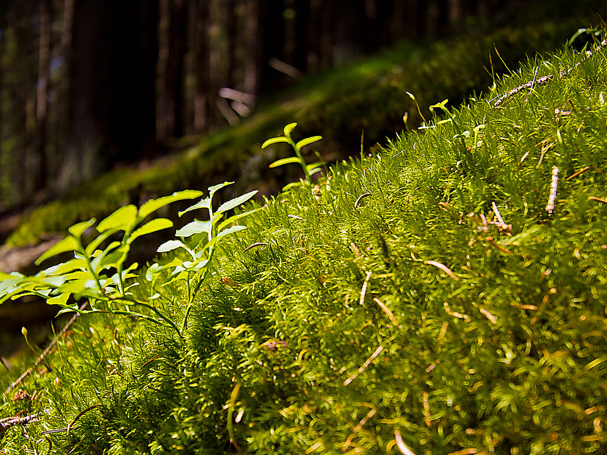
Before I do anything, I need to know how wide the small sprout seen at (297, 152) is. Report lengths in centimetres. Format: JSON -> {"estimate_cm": 2.9}
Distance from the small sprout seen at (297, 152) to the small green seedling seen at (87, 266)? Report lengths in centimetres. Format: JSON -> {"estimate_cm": 10.2}
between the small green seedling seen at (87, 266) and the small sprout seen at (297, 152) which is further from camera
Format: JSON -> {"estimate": "small sprout"}
